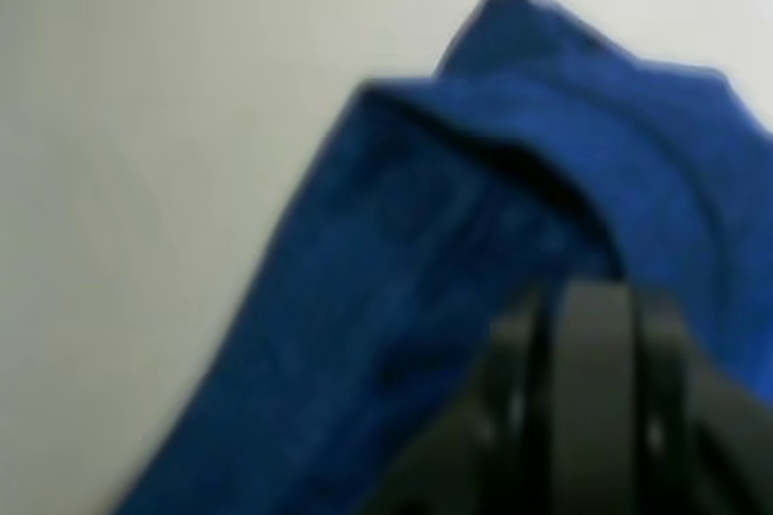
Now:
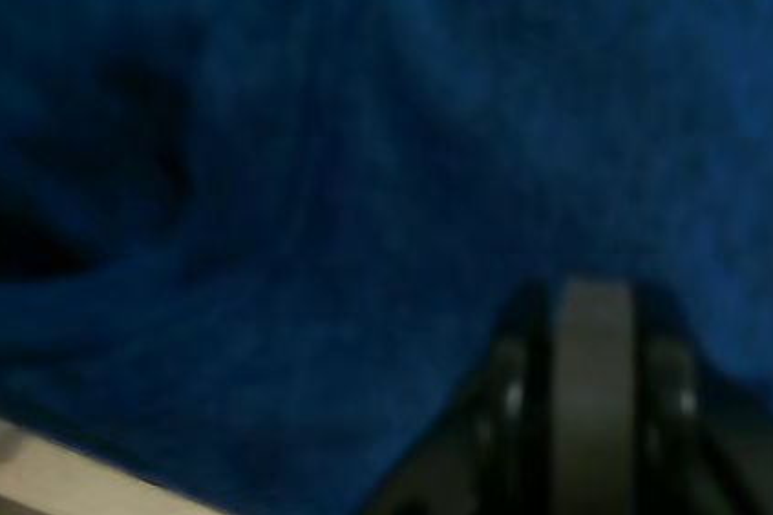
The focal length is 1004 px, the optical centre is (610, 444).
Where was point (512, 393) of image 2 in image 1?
on the gripper
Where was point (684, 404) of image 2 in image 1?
on the gripper
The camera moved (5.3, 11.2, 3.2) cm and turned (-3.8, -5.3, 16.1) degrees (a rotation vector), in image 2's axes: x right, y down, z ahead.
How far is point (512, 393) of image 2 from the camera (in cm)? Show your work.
Match in image 1: it moves with the camera, so can't triangulate
Depth by eye ~ 9.8 cm
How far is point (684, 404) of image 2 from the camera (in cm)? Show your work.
Match in image 1: it moves with the camera, so can't triangulate
Depth by eye ~ 9.5 cm
